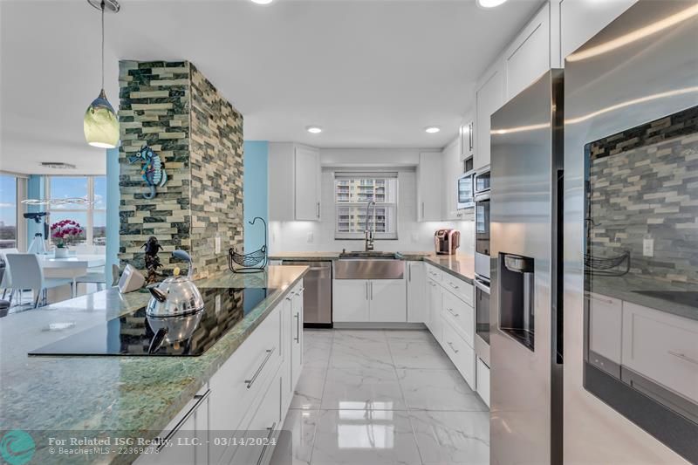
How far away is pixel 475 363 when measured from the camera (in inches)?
88.0

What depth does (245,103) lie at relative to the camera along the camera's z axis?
278 cm

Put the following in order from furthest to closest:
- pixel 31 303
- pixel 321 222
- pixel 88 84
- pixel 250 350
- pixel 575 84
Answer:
pixel 31 303
pixel 321 222
pixel 88 84
pixel 250 350
pixel 575 84

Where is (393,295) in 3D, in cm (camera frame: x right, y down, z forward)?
(53, 76, 391)

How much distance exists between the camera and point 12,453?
486 mm

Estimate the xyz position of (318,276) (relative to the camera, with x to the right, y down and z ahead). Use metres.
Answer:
(-0.38, 0.54, 3.95)

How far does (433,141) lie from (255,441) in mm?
3602

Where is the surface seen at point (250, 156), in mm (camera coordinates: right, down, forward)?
(-1233, -953, 4070)

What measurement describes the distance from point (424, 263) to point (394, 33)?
2.67 metres

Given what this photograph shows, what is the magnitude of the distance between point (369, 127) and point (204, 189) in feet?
6.26

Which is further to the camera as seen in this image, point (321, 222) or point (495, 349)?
point (321, 222)

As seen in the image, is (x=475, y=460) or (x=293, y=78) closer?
(x=475, y=460)

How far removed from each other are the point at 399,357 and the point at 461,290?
1.04 m

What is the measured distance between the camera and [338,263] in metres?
3.94

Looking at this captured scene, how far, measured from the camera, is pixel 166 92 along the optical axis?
205 cm

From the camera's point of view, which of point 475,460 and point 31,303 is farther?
point 31,303

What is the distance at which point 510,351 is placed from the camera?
1.27m

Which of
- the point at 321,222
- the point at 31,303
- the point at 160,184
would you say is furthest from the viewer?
the point at 31,303

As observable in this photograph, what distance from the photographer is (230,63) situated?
6.84ft

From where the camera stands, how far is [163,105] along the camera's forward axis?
6.70 ft

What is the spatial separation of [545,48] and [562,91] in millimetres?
627

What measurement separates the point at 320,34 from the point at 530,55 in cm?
109

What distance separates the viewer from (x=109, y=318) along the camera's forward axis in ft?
3.90
